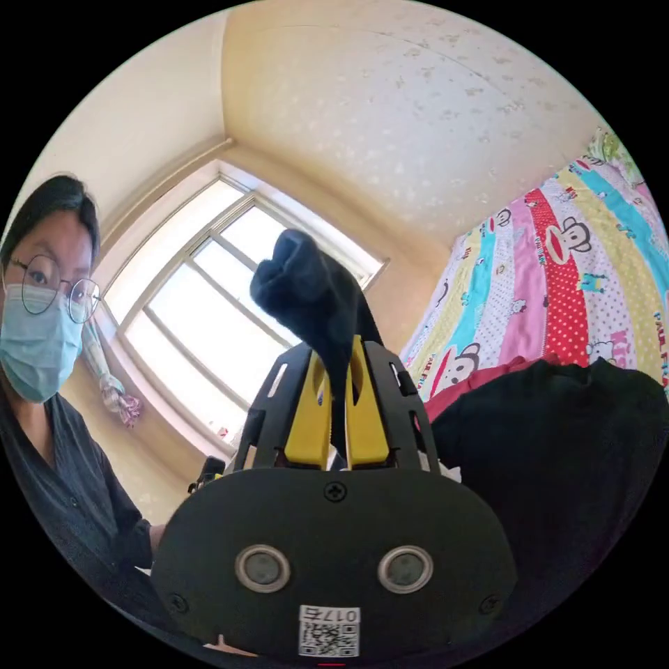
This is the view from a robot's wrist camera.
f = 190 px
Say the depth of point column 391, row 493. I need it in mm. around 43 mm
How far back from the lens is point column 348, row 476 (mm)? around 48 mm
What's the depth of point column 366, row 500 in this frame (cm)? around 4.2 cm
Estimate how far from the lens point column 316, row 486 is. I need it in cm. around 4.6 cm
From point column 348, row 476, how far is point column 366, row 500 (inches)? around 0.3 in
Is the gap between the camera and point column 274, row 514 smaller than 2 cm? no
